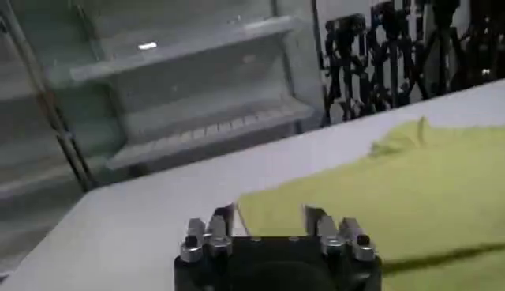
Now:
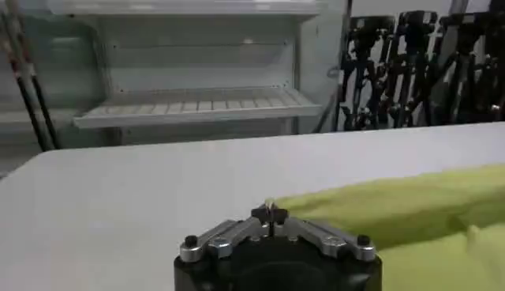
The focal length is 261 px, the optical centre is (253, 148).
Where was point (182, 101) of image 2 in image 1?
[192, 129]
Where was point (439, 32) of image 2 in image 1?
[417, 12]
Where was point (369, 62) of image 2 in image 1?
[352, 57]
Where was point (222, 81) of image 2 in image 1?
[224, 103]
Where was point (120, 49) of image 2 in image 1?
[132, 95]
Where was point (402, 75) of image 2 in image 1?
[387, 62]
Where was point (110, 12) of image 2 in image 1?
[118, 69]
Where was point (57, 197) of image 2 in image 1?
[105, 220]
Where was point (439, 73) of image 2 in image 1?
[426, 50]
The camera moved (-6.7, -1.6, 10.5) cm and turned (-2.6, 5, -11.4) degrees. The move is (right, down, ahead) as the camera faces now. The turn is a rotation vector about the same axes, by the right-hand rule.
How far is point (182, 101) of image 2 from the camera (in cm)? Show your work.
Match in image 1: (192, 129)
Lens distortion: small
Corrected for the turn = (192, 129) rotated by (2.6, -5, 11.4) degrees = (174, 102)
Disparity in x = 174 - 182 = -8 px, too small to triangulate
Depth ≈ 109.7 cm
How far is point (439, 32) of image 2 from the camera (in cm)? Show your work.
Match in image 1: (417, 12)
Lens distortion: small
Corrected for the turn = (417, 12) rotated by (2.6, -5, 11.4) degrees = (413, 37)
Disparity in x = 413 - 439 = -26 px
Pixels from centre = 413 - 253 = 160 px
Depth = (focal length × move right - pixels from centre × move ahead) / disparity = (261 × (-6.7) - 160 × 10.5) / (-26) = (-1748.7 - 1680) / (-26) = -3428.7 / (-26) = 131.9 cm
